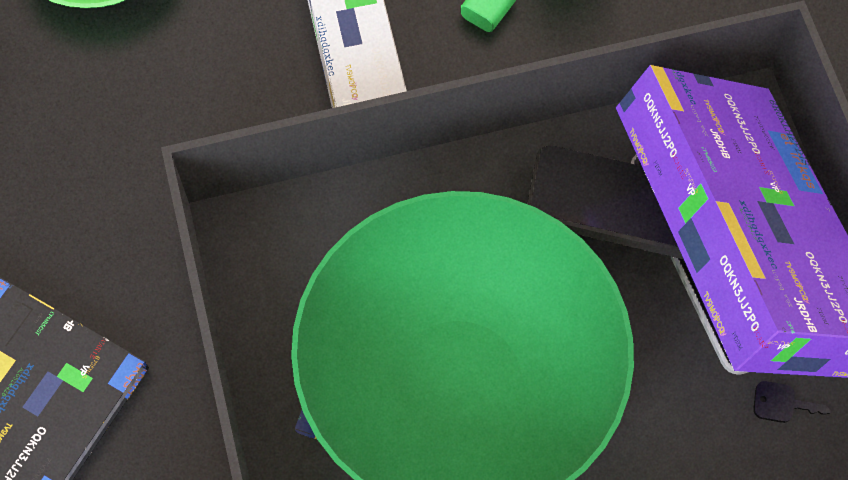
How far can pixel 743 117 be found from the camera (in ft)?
2.73

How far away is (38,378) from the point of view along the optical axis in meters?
0.82

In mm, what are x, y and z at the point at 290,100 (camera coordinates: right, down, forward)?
(-87, -91, 912)

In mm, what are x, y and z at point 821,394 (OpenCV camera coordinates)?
(238, 93, 838)

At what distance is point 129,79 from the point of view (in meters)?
0.92

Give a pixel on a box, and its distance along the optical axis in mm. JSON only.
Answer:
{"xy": [745, 219], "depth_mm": 765}

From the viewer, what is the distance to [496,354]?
840 millimetres

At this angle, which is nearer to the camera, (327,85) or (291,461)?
(291,461)

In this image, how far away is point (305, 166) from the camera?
0.88m

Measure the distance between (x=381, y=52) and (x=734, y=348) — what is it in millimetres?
296

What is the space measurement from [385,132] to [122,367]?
0.21 metres

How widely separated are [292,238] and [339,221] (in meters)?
0.03

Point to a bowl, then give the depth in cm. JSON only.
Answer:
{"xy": [462, 344], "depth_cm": 84.2}

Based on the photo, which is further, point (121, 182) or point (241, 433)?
point (121, 182)

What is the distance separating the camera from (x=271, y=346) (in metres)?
0.84

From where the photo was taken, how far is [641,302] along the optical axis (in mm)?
859

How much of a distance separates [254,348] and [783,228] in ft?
1.04

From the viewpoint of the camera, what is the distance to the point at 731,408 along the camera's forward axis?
0.83m
